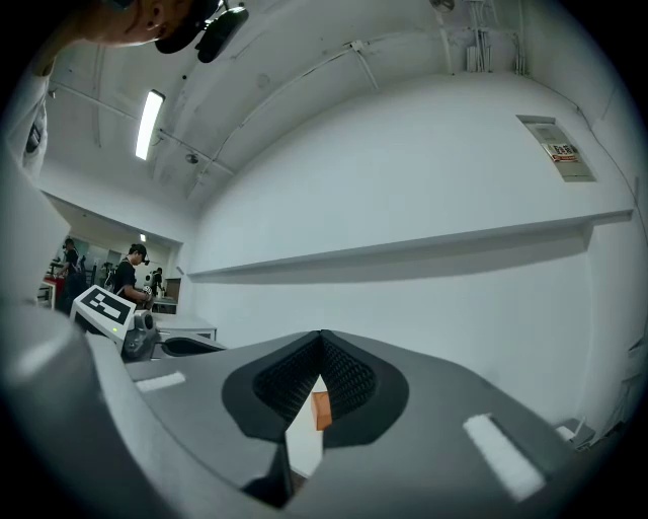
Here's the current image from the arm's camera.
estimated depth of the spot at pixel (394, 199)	696 mm
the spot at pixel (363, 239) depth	733 mm
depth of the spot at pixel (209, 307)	1807 mm
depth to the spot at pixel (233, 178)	2122 mm
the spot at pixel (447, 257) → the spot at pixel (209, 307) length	2630 mm
